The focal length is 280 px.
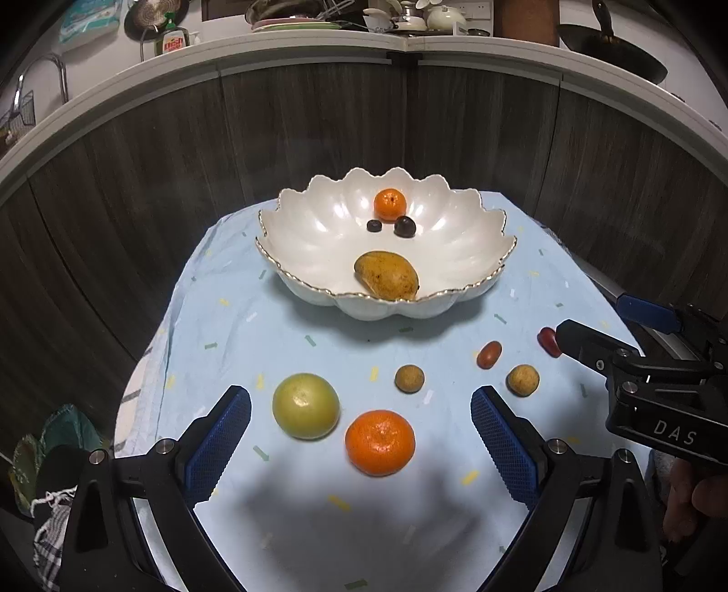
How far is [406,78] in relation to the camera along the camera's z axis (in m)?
0.512

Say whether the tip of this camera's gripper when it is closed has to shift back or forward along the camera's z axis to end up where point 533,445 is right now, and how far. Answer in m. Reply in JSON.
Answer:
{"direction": "back", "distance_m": 0.064}

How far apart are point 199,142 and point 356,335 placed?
43.8 centimetres

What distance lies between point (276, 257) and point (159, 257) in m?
0.358

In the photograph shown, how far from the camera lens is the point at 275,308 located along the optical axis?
11.18 inches

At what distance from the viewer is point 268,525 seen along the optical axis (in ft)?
0.460

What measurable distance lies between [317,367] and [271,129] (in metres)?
0.464

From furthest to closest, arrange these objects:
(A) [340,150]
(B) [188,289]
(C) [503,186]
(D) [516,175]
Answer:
(A) [340,150], (C) [503,186], (D) [516,175], (B) [188,289]

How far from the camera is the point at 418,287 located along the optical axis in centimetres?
26.4

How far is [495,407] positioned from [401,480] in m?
0.113

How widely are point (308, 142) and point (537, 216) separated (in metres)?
0.495

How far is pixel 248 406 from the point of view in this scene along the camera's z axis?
0.338 feet

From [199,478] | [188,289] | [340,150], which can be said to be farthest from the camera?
[340,150]

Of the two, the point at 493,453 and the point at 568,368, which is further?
the point at 568,368

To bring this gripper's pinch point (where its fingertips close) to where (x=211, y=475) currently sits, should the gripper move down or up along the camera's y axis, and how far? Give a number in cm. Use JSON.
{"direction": "down", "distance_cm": 1.8}

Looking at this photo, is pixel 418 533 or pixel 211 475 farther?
pixel 418 533

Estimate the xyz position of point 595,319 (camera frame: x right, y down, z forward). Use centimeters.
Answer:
(28.5, 1.2, 25.1)

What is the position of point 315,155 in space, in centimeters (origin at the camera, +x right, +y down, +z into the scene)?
(-9.9, -33.0, 53.1)

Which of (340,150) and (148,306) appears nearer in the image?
(148,306)

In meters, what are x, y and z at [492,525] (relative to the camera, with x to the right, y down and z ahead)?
(0.089, 0.147, 0.132)

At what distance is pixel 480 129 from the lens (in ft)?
1.514

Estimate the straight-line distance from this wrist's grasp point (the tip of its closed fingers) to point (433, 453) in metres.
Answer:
0.099

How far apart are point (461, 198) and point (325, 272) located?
0.212 metres

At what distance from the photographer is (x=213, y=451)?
72 millimetres

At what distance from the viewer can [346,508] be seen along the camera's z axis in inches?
5.98

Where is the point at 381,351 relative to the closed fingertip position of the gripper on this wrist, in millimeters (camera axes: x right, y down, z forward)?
(18, 2, 116)

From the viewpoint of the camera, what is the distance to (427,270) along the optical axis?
1.028 ft
